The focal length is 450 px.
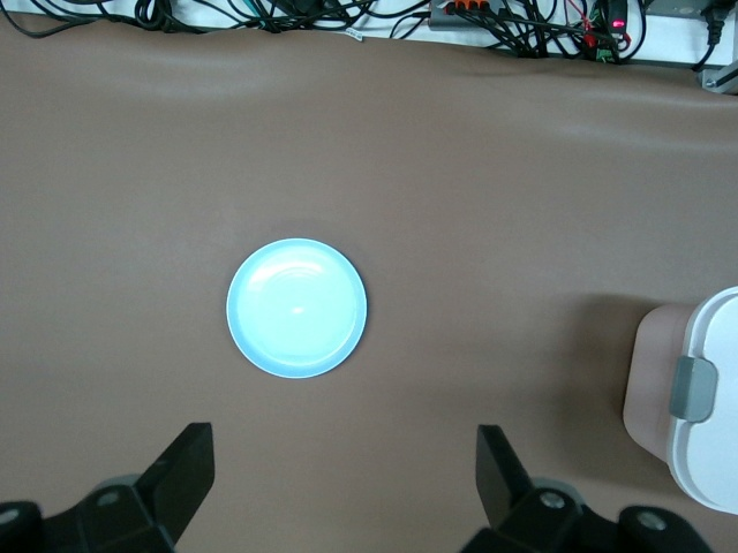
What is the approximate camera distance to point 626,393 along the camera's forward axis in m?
0.607

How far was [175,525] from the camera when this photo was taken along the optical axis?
12.4cm

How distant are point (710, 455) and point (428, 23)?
2.061 ft

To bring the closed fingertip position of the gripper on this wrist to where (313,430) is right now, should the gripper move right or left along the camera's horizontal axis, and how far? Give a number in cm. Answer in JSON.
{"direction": "left", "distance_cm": 7.0}

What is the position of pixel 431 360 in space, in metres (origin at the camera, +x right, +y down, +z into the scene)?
(0.080, 0.107, 0.609)

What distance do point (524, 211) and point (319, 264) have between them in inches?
11.41

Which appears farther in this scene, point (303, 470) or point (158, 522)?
point (303, 470)

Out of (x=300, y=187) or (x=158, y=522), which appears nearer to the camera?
(x=158, y=522)

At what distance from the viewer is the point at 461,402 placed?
0.608 metres

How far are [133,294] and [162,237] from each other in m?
0.087

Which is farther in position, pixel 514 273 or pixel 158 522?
pixel 514 273

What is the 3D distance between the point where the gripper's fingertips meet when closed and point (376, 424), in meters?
0.461

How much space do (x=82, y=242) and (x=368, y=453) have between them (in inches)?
19.14

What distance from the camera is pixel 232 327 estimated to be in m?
0.592

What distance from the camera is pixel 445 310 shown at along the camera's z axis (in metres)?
0.611

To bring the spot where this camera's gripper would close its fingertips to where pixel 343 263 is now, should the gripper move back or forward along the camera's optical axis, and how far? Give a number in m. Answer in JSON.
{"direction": "forward", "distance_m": 0.436}

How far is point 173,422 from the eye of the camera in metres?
0.603

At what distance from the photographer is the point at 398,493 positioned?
1.977 feet

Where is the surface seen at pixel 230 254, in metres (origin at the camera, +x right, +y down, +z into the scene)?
(-0.195, -0.038, 0.611)

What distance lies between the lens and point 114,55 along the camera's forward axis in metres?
0.616

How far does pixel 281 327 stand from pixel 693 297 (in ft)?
1.866

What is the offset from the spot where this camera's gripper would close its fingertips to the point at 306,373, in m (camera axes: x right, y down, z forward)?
(-0.078, 0.061, 0.430)

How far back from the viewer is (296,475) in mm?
602

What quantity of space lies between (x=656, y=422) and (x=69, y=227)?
2.590 ft

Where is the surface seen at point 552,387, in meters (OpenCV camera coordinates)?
(0.247, 0.146, 0.609)
